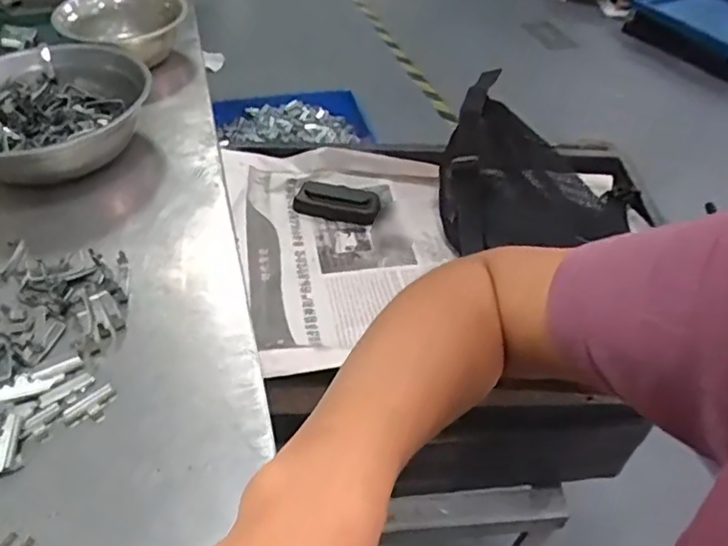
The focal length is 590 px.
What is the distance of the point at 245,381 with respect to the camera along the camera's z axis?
380 millimetres

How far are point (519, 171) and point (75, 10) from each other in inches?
21.57

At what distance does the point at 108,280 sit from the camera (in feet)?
1.38

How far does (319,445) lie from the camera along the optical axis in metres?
0.22

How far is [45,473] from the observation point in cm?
32.8

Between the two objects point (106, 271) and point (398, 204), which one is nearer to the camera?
point (106, 271)

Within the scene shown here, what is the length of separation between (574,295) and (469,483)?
0.49 metres

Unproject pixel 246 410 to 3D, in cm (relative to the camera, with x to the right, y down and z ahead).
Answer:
(-7.3, 8.5, 36.4)

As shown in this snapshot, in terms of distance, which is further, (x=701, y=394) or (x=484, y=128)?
(x=484, y=128)

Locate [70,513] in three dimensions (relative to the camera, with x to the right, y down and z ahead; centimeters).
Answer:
(-16.1, 13.3, 31.4)

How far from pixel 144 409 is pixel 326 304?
282 mm

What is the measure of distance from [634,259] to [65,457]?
0.32 metres

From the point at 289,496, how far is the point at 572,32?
2.57 meters

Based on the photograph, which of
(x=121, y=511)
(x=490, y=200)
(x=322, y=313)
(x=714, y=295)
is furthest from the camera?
(x=490, y=200)

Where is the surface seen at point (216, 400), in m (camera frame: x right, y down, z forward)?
(-0.093, 0.080, 0.368)

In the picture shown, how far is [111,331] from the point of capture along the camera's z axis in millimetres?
397

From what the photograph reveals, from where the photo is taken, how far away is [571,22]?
8.041 feet

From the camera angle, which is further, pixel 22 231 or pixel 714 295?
pixel 22 231

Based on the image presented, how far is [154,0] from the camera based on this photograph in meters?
0.67

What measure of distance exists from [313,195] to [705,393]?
54.5cm

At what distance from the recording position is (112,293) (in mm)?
419

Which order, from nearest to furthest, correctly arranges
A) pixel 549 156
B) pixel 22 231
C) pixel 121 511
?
pixel 121 511 → pixel 22 231 → pixel 549 156

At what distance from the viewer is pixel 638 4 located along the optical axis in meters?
2.47
